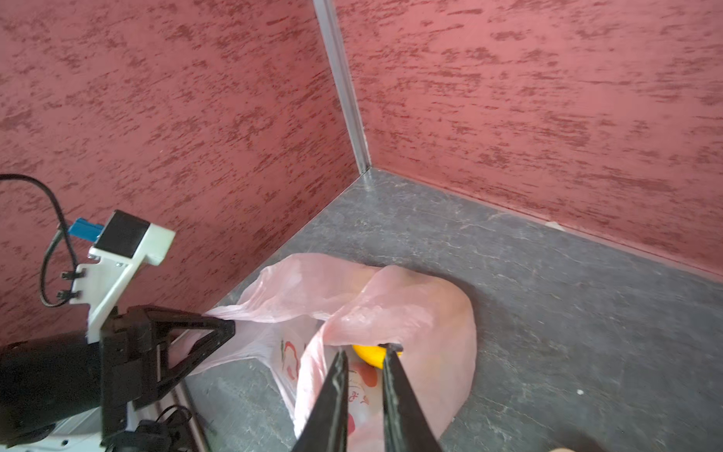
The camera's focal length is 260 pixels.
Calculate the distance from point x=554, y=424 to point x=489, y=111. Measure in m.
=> About 0.499 m, straight-line.
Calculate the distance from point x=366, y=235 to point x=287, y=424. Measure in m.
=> About 0.398 m, straight-line.
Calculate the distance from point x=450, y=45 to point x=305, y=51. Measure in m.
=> About 0.358 m, straight-line.
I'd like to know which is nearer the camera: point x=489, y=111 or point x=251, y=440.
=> Point x=251, y=440, I think.
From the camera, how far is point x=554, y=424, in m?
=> Close to 0.361 m.
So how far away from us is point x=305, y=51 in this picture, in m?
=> 0.651 m from the camera.
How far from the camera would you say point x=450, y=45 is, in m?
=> 0.503 m, roughly.
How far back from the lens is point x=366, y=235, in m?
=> Roughly 0.684 m from the viewpoint.
